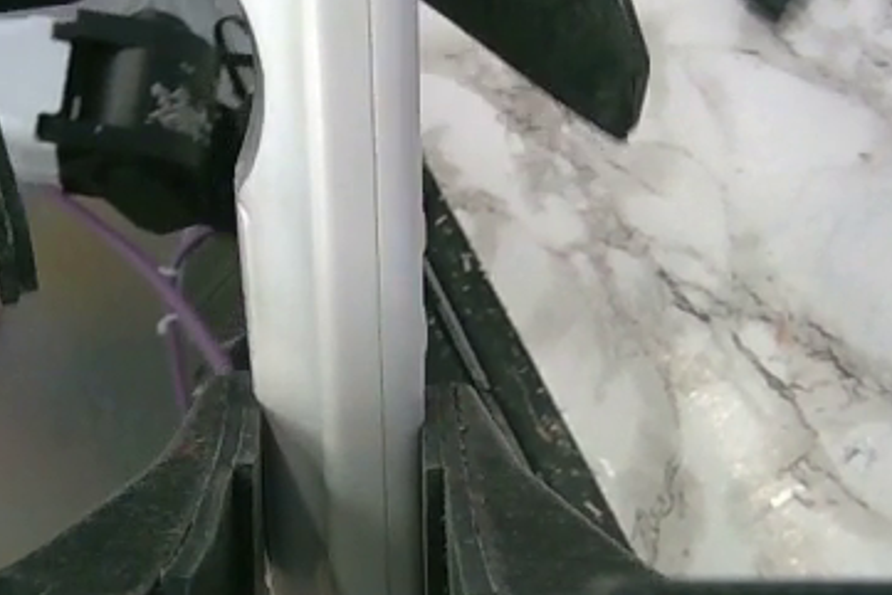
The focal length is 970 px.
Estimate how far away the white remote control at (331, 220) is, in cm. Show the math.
Physical span: about 2.3 cm
Opposite edges: (239, 223), (424, 218)
Apparent span = sqrt((424 - 239)^2 + (223 - 218)^2) = 185 px
Distance = focal length * physical span / apparent span = 970 * 2.3 / 185 = 12.1 cm
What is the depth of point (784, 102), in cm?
36.4
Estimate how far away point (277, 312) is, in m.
0.119
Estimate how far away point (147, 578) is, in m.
0.075
